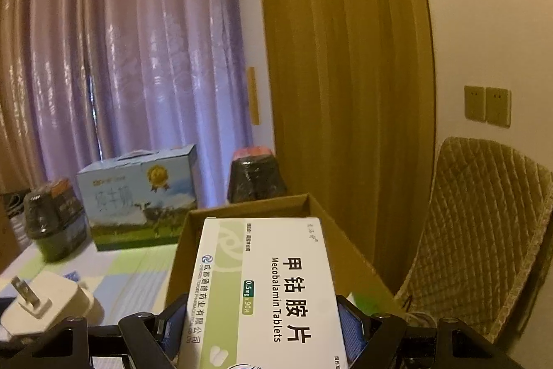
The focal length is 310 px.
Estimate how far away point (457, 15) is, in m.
0.567
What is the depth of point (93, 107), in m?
1.407
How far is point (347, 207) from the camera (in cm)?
90.4
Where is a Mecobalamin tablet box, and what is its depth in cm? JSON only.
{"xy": [261, 323], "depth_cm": 12.0}
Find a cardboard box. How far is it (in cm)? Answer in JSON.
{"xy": [139, 196], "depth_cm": 64.9}
